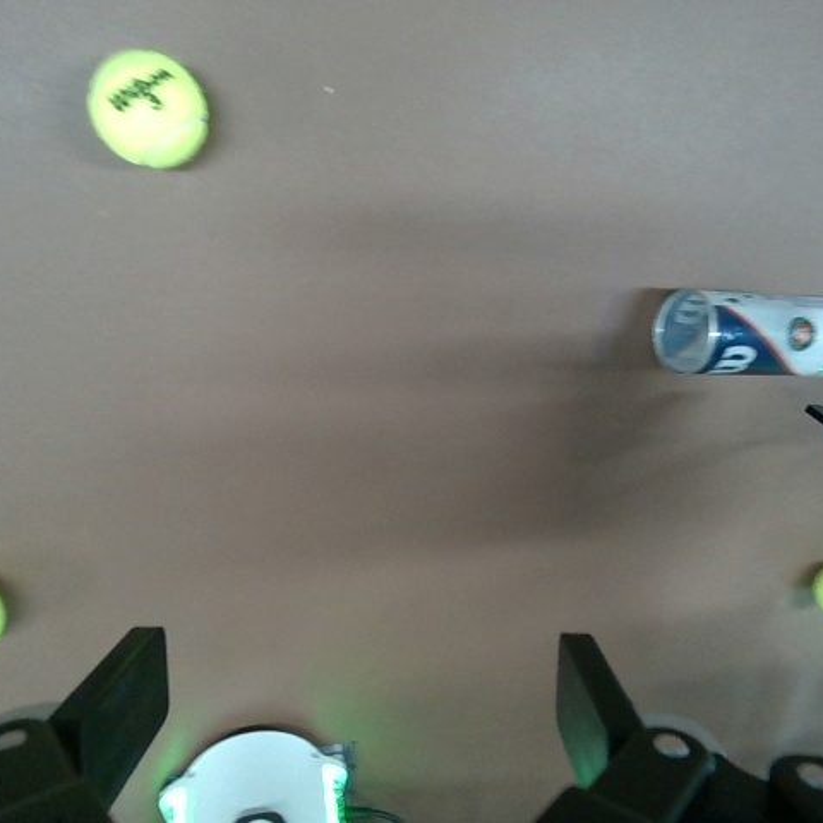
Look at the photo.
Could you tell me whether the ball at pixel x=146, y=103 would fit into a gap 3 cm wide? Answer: no
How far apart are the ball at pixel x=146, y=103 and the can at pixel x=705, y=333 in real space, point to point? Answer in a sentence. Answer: Measured in 3D, the distance from the ball at pixel x=146, y=103 to the can at pixel x=705, y=333 is 44.5 cm.
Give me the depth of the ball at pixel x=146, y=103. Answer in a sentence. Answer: The camera depth at the ball at pixel x=146, y=103 is 39.4 cm.
